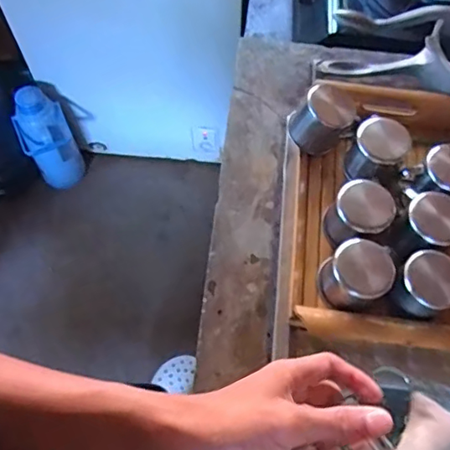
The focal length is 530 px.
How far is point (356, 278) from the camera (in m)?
0.554
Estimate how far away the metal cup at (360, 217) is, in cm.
61.8
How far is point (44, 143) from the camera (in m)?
1.494
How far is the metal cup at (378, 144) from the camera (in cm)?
65.2
